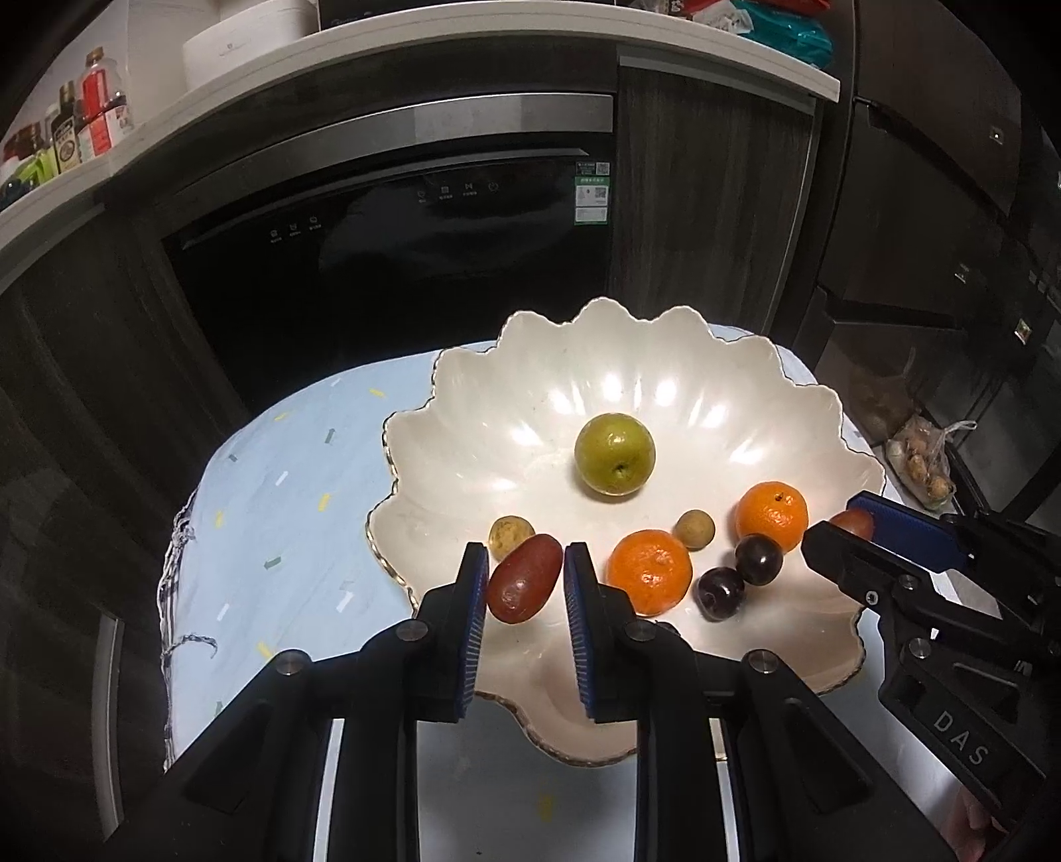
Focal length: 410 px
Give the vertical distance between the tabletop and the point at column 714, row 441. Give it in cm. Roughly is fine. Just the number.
2
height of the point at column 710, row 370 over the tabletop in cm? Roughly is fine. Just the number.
5
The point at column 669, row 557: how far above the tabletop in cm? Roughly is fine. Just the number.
5
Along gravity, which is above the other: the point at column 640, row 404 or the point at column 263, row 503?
point at column 640, row 404
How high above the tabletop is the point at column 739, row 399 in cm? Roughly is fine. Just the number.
4
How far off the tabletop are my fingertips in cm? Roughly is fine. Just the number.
10
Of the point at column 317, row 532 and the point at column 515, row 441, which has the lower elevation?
point at column 317, row 532
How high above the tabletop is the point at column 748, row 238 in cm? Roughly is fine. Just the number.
5
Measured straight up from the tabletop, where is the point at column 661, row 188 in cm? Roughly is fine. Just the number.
11
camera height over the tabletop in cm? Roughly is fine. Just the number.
22
